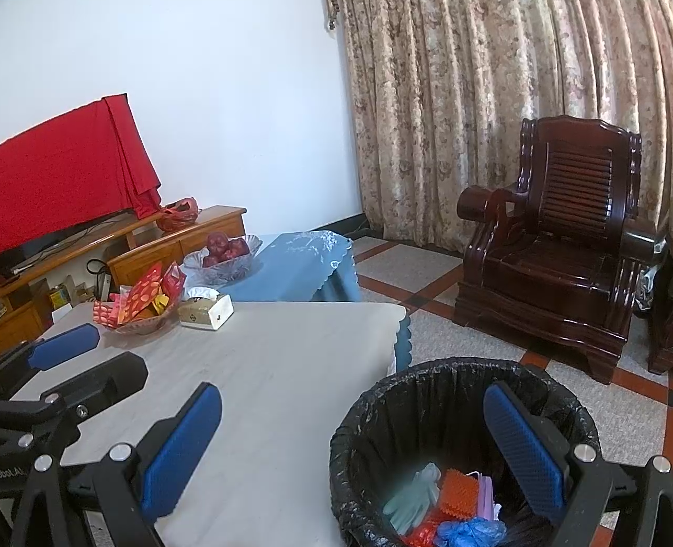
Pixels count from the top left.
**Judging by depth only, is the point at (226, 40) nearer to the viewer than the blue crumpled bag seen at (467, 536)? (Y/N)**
N

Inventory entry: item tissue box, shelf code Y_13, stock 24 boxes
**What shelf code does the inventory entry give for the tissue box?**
The shelf code given is Y_13.

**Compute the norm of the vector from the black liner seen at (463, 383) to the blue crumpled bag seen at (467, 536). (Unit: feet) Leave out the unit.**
0.8

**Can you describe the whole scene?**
This is a room with a covered table on the left, a lined bin in front and an armchair near a patterned curtain. Bowls and a tissue box sit toward the far end of the table area, and a red cloth is draped over something by the wall. Parts of a gripper with blue pads show along the lower edges.

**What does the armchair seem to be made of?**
The armchair seems to be made of dark, polished wood.

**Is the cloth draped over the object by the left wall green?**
No, the cloth draped there is red.

